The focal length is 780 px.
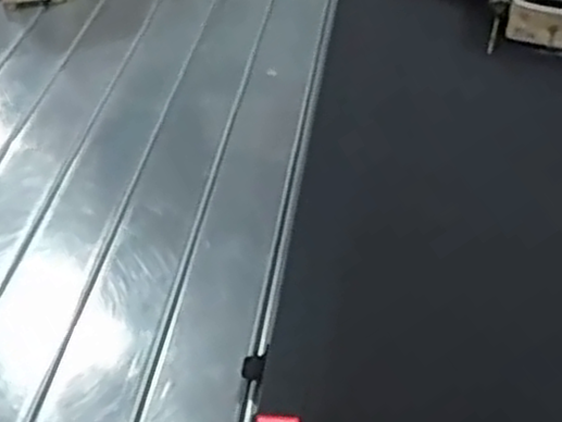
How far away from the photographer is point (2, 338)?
33.06 inches

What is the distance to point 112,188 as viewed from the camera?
1.044 m

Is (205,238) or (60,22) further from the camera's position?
(60,22)

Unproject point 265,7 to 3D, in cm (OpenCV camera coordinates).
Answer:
(-2.9, -35.7, 137.3)

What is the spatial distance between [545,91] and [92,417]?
717 mm

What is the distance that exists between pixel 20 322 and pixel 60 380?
3.97 inches

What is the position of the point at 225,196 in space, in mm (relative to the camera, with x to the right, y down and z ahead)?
(-72, -19, 999)

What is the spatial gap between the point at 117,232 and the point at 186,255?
0.106 m

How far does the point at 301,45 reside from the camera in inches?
50.38

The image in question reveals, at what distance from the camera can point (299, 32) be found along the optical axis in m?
1.305

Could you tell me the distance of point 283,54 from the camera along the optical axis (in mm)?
1271

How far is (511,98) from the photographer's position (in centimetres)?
107.1

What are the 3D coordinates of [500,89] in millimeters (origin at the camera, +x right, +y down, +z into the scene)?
(301, -167, 1085)

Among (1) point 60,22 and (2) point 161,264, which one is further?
(1) point 60,22

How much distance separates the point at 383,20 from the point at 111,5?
54.9cm

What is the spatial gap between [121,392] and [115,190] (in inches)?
13.39

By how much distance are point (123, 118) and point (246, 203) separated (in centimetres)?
29.4

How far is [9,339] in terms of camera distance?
2.753 feet

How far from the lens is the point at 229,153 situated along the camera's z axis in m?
1.072

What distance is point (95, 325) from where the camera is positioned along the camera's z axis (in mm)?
847
